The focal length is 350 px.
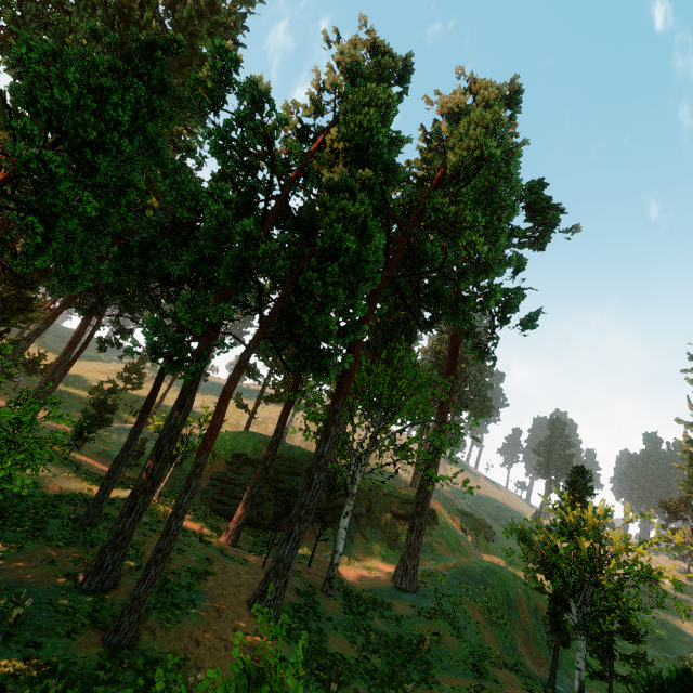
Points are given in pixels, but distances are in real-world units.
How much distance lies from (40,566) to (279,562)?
365 inches

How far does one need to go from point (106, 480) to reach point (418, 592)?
2372cm

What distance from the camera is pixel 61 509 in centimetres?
1928

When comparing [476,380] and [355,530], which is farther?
[476,380]

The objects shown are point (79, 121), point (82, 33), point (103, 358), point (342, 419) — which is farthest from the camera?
point (103, 358)

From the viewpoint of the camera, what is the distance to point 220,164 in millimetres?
18781

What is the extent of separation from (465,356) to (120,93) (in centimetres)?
5708

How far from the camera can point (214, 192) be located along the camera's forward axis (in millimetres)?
17156

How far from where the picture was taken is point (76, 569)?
542 inches

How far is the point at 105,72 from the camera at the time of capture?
15.4 meters

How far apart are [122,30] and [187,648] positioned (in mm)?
55386

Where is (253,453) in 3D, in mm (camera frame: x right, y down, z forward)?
(-10086, 11620, 37750)

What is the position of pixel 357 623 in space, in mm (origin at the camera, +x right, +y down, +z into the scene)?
(603, 14671, 18375)

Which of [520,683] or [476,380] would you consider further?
[476,380]

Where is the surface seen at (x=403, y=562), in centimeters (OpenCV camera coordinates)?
(461, 1750, 2808)

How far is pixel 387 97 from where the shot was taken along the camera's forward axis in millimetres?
19734

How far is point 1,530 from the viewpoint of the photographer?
15211 mm

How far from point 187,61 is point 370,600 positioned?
61649mm

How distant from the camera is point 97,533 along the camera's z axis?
663 inches

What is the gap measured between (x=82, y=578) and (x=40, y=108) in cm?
1746

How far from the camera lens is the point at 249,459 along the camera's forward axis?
3491 cm

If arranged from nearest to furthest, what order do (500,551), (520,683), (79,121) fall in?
1. (79,121)
2. (520,683)
3. (500,551)
